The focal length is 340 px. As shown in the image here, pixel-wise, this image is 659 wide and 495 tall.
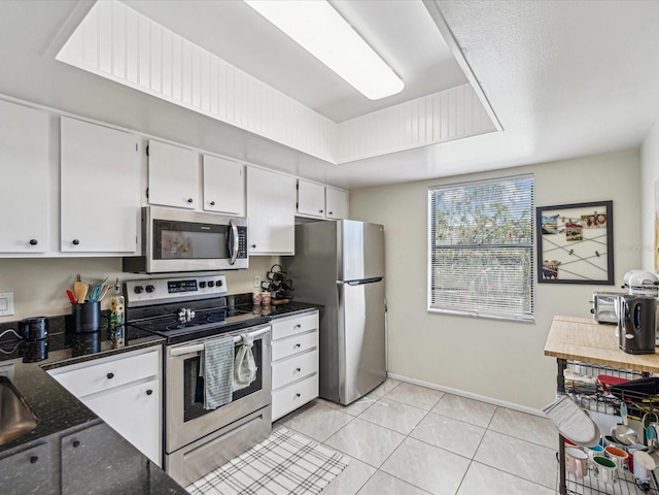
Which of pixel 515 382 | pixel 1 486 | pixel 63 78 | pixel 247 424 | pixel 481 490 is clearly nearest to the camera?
pixel 1 486

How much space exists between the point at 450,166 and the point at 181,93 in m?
2.16

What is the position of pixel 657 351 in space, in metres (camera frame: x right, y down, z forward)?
(1.42, 0.45, 1.46)

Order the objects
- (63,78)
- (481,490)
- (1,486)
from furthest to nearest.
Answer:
(481,490) → (63,78) → (1,486)

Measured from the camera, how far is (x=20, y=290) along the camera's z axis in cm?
191

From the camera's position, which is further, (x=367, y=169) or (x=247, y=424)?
(x=367, y=169)

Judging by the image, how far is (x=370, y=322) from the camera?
332 centimetres

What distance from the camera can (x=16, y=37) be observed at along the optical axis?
3.92ft

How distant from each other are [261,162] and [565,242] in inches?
101

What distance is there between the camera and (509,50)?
1.29 meters

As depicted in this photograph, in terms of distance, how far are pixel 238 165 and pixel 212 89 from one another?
0.88 m

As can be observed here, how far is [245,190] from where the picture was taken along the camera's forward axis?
2768mm

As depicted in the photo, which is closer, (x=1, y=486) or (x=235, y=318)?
(x=1, y=486)

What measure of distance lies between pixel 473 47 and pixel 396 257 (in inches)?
98.9

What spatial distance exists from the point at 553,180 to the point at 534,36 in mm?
1955

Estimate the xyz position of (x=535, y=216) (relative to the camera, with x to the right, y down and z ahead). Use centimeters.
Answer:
(176, -27, 287)

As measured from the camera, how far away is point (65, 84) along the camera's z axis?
1.51 m

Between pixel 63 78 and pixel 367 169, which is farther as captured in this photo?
pixel 367 169

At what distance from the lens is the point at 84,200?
1878 millimetres

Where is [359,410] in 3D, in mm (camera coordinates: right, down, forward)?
(264, 1416, 2918)

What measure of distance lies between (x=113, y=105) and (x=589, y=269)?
3.39 metres

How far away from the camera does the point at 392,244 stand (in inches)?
144

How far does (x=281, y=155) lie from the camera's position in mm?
2545
